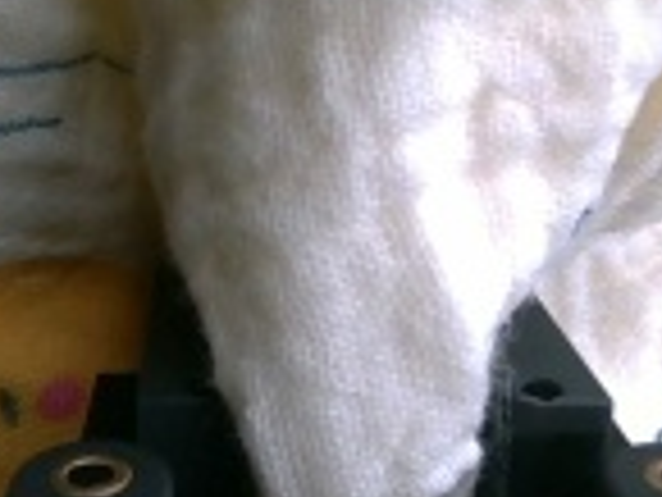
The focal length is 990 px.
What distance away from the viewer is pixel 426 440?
76 mm

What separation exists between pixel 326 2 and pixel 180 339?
32mm

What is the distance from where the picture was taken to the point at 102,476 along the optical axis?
73 millimetres

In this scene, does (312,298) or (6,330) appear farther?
(6,330)

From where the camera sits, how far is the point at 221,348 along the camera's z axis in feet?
0.26

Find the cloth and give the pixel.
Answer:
[372,102]

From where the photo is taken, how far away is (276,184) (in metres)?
0.08

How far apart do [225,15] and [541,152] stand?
0.089 ft

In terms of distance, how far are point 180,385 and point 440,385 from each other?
0.02m

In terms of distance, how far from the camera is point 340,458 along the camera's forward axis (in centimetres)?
7.5

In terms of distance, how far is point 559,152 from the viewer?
81mm

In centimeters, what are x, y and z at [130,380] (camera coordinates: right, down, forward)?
(-1.9, 1.2, 9.0)

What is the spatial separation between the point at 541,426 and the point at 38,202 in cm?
5.2

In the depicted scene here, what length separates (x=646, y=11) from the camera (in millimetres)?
82

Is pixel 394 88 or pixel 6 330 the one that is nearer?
pixel 394 88

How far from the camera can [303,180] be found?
0.07m

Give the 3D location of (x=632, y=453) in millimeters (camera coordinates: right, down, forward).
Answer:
(23, 16, 78)

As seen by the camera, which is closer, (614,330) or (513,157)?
(513,157)
